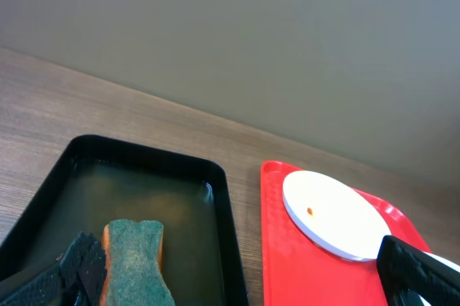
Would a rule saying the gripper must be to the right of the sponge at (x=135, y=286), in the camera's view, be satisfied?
yes

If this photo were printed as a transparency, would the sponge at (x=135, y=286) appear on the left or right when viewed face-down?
right

